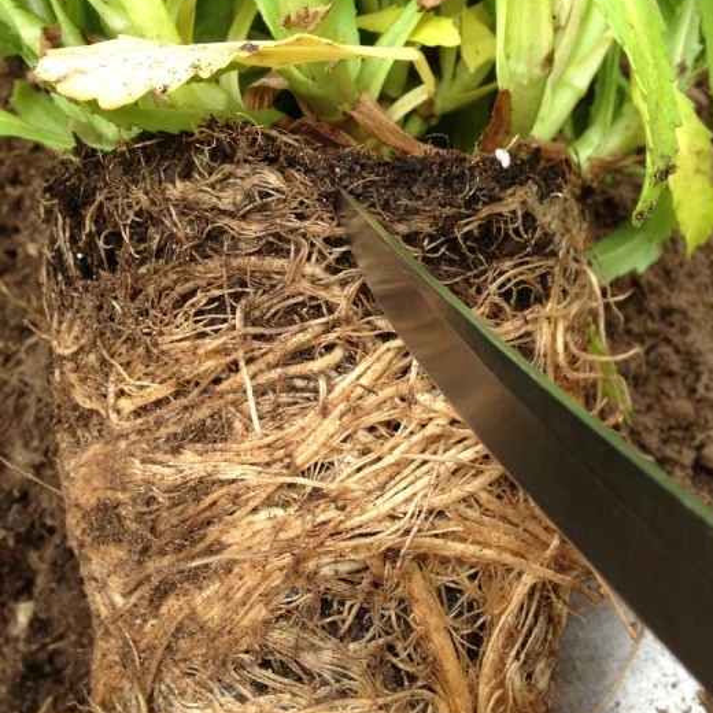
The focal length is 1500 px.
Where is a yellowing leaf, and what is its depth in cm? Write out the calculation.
Position in the image: (185, 63)
Opposite edges: (34, 71), (416, 50)
Apparent size = √((416 - 34)² + (71 - 50)²) = 383 px
True size ≈ 8.7 cm
Distance from the camera = focal length × true size / apparent size = 1500 × 8.7 / 383 = 34.1 cm
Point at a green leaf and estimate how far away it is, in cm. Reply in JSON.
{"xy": [631, 29], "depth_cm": 34.0}
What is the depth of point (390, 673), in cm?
38.0
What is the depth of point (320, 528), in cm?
36.9
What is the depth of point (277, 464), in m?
0.371
